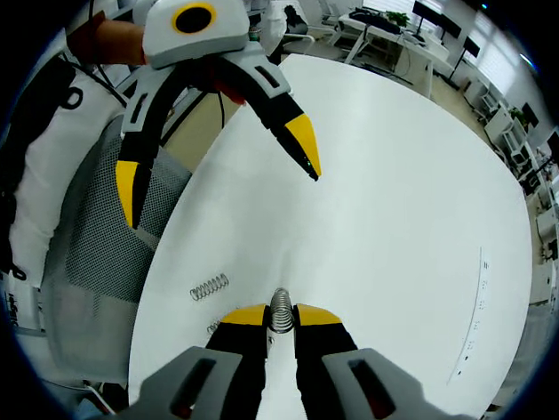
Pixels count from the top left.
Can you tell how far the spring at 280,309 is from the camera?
4.0 inches
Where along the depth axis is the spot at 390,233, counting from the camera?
9.1 inches
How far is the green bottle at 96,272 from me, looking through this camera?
not found
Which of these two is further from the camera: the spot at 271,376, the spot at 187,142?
the spot at 187,142
